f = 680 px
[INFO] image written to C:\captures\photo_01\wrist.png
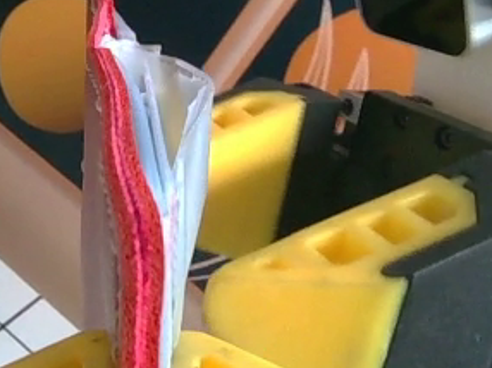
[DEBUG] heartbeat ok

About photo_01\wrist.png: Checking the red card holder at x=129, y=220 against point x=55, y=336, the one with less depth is the red card holder at x=129, y=220.
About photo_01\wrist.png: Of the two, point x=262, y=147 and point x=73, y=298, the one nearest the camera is point x=262, y=147.
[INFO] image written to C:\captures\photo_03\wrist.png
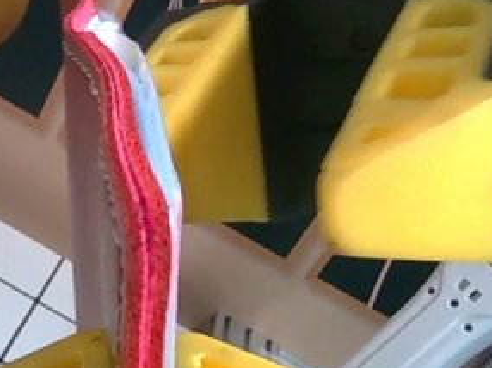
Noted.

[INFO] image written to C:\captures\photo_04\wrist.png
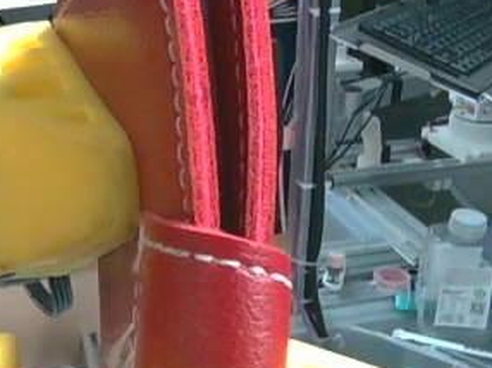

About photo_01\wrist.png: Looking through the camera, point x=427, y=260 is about 144 millimetres away.
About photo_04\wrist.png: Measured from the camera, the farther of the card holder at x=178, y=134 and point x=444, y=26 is point x=444, y=26.
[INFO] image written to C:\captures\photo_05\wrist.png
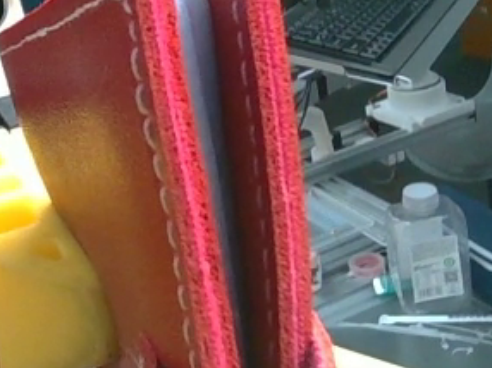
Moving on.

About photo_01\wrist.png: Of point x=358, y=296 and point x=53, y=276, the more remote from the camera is point x=53, y=276.
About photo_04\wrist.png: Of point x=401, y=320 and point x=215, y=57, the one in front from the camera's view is point x=215, y=57.
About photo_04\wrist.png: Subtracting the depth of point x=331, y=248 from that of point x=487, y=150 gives 302 millimetres.
